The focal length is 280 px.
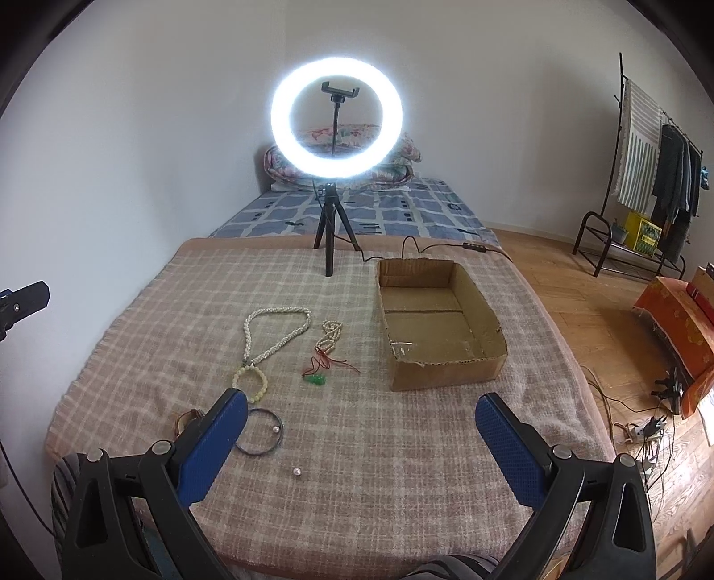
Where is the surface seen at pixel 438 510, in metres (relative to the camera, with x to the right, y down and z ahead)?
(0.087, 0.220, 0.235)

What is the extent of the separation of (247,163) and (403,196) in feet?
2.426

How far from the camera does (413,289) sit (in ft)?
1.799

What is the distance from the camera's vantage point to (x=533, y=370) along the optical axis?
1.269ft

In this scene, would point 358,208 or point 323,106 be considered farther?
point 323,106

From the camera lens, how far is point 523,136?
4.333ft

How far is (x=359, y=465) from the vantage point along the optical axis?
11.18 inches

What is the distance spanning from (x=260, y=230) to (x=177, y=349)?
0.538 m

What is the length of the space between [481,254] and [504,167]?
1312 millimetres

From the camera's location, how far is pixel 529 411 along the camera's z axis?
325 millimetres

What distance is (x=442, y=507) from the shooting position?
0.237m

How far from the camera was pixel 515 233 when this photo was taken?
174.9 centimetres

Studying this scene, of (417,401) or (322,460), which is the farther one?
(417,401)

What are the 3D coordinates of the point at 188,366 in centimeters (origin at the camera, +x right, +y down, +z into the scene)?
(-28.3, 9.1, 38.5)

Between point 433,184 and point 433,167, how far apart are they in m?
0.235

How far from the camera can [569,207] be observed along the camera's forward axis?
1.559m

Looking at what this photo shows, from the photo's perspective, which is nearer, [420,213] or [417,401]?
[417,401]

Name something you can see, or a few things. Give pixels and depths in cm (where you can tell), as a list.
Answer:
- cream bead bracelet (250, 381)
- green pendant (314, 379): 38.0 cm
- empty cardboard box (440, 321): 47.4 cm
- loose pearl (296, 471): 27.1 cm
- white bead necklace (250, 333)
- dark bangle (267, 435)
